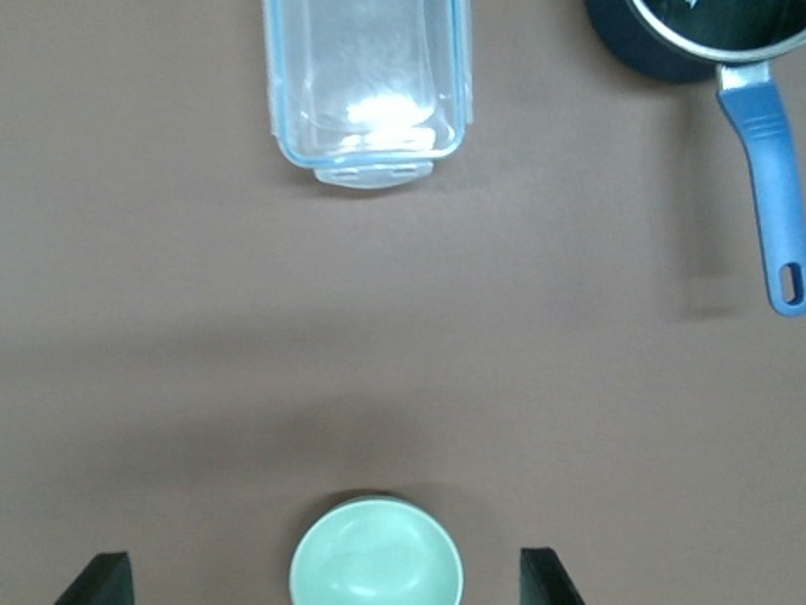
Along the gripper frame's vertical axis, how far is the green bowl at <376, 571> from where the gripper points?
down by 20.1 cm
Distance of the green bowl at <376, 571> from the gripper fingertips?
roughly 43.5 cm
